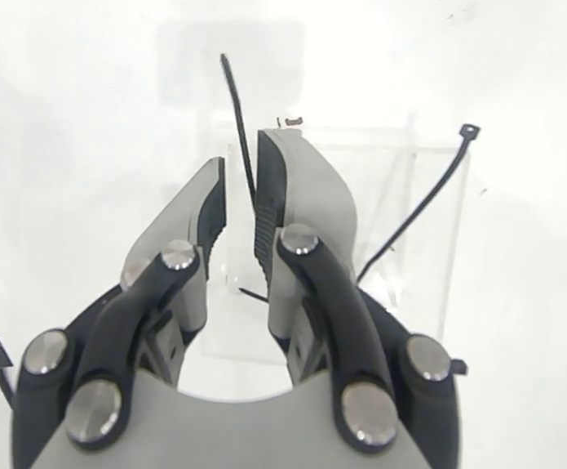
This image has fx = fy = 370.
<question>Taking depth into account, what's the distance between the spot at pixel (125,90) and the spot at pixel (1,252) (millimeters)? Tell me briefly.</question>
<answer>Going straight from the spot at pixel (125,90) to the spot at pixel (1,252) covers 119 mm.</answer>
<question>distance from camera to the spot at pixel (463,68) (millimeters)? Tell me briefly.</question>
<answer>In this image, the depth of the spot at pixel (463,68) is roughly 151 mm.</answer>
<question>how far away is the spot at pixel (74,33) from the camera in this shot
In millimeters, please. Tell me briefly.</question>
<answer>The camera is separated from the spot at pixel (74,33) by 143 mm.</answer>
